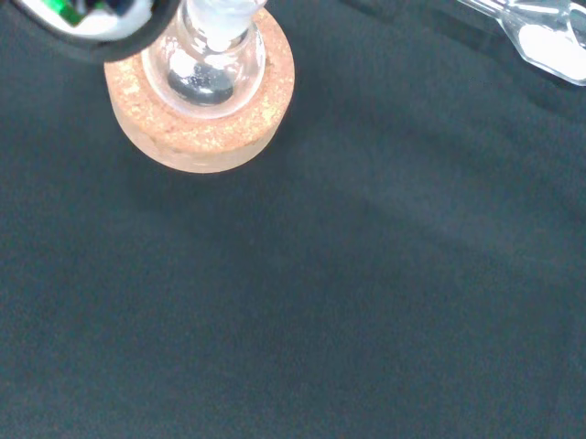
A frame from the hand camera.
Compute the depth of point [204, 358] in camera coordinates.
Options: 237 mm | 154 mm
237 mm
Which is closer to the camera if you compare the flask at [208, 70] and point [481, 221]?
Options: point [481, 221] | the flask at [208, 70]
the flask at [208, 70]
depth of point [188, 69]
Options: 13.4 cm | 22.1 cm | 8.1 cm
22.1 cm
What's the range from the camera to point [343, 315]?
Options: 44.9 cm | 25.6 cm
25.6 cm
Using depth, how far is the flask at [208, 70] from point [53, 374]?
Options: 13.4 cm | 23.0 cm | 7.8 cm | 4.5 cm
13.4 cm
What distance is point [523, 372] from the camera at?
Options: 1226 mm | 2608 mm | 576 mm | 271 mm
271 mm
